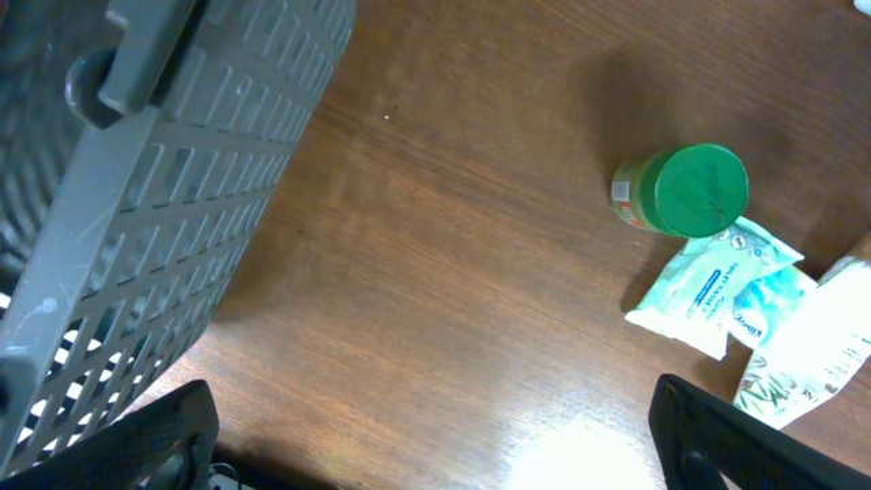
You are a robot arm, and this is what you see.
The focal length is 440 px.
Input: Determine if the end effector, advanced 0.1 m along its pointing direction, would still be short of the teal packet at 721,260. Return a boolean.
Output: true
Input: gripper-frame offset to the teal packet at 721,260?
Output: right by 0.226 m; down by 0.091 m; forward by 0.238 m
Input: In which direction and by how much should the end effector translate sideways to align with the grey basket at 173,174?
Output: left by 0.105 m
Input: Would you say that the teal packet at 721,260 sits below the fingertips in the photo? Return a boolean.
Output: false
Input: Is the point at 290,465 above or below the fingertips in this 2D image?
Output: below
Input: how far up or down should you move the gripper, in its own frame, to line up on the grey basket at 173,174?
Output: up by 0.021 m
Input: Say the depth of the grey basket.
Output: 0.175 m
